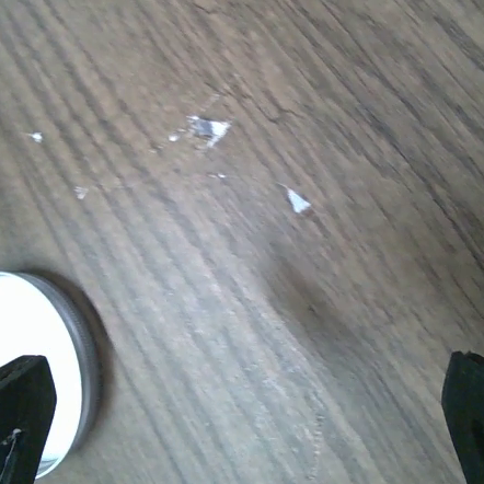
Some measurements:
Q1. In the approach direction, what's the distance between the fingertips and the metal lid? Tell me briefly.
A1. About 8.1 cm.

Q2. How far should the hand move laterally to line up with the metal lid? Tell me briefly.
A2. Should be 10.8 cm to the left.

